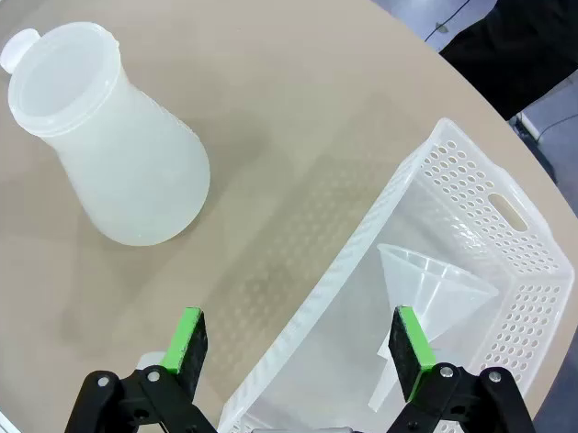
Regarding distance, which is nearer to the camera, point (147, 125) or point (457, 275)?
point (147, 125)

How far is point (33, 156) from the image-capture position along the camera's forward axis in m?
0.236

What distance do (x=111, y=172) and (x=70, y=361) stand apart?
0.632 feet

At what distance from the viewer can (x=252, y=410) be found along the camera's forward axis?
0.240 m

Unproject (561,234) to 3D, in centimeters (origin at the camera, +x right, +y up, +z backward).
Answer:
(35.8, -2.2, -33.0)

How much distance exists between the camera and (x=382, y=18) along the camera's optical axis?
1.048 ft

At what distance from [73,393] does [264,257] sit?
0.211 m

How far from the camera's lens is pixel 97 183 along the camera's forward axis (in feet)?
0.475

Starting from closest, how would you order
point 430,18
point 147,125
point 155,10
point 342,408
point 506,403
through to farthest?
point 506,403, point 147,125, point 342,408, point 155,10, point 430,18

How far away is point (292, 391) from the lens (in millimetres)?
249

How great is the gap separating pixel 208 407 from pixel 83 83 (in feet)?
0.810

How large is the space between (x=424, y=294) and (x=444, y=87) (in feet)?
0.729

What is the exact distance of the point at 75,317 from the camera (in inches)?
8.90

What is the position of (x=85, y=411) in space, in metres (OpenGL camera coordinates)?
(-0.056, -0.053, -0.068)

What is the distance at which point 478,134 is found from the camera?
321 mm

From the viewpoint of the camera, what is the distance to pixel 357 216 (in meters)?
0.280

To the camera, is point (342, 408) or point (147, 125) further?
point (342, 408)
